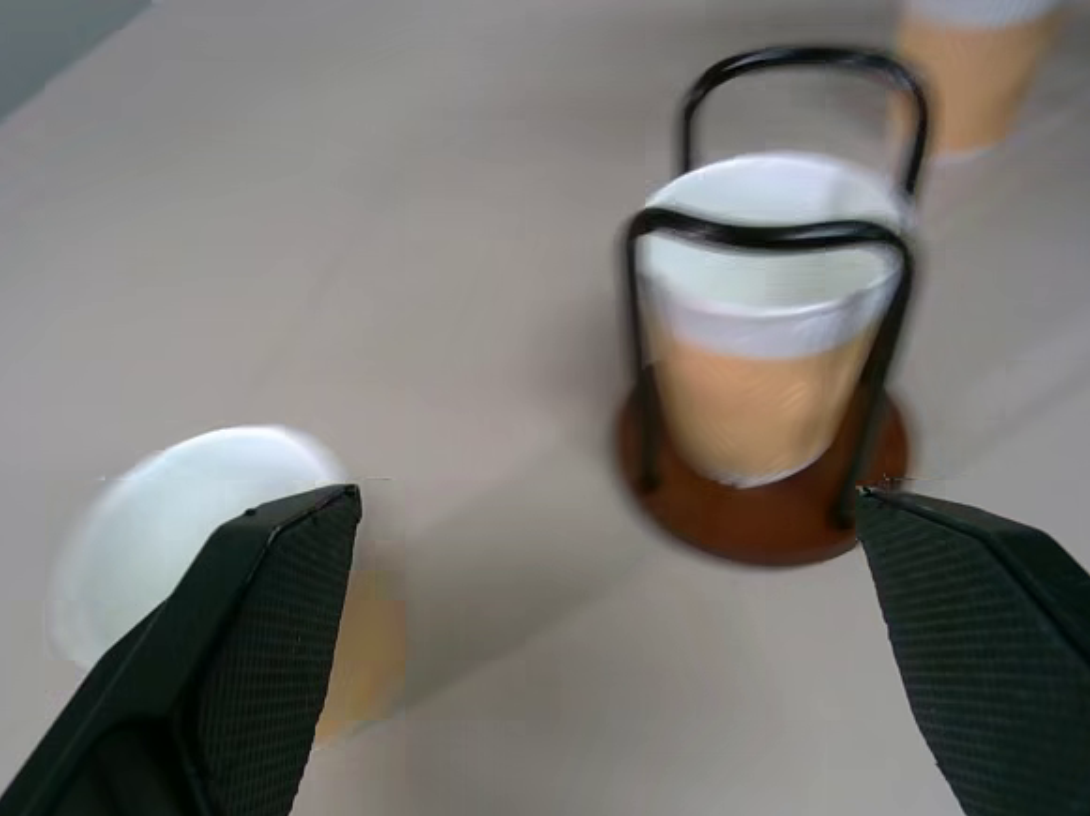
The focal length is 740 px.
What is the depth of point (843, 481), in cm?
23.8
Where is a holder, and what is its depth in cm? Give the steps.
Position in the image: (794, 520)
Endpoints: (633, 382), (884, 392)
Size in the image = sqrt((884 - 633)^2 + (392 - 382)^2) = 251 px
Actual size: about 7.5 cm
Distance = focal length * actual size / size in the image = 740 * 7.5 / 251 = 22.1 cm
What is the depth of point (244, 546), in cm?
7.4
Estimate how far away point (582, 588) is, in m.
0.260
